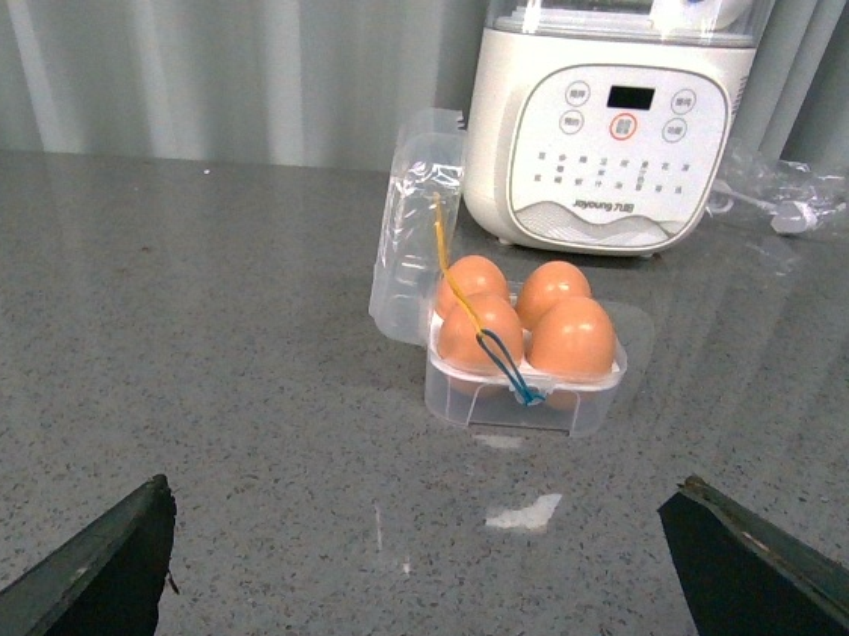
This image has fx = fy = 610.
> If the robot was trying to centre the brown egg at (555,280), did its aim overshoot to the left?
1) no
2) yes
2
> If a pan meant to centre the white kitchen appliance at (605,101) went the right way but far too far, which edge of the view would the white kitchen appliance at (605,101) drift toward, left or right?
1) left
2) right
1
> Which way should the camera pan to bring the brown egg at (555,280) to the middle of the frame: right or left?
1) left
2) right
2
